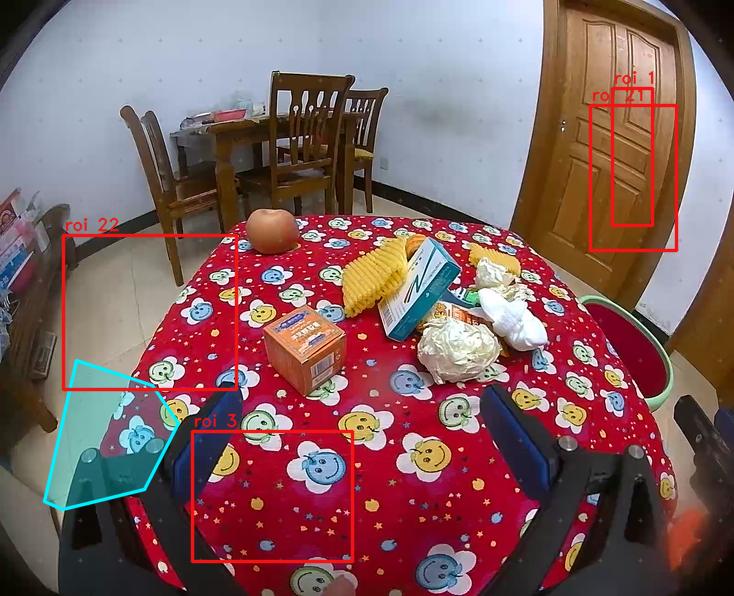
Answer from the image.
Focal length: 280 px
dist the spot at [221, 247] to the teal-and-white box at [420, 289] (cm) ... 32.0
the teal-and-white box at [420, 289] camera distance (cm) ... 23.4
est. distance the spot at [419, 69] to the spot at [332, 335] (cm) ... 211.1
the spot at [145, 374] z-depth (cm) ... 19.7
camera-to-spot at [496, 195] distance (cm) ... 156.4
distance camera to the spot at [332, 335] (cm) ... 20.5
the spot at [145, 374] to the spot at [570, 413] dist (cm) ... 39.1
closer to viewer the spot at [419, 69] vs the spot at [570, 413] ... spot at [570, 413]
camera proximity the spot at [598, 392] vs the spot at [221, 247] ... spot at [598, 392]
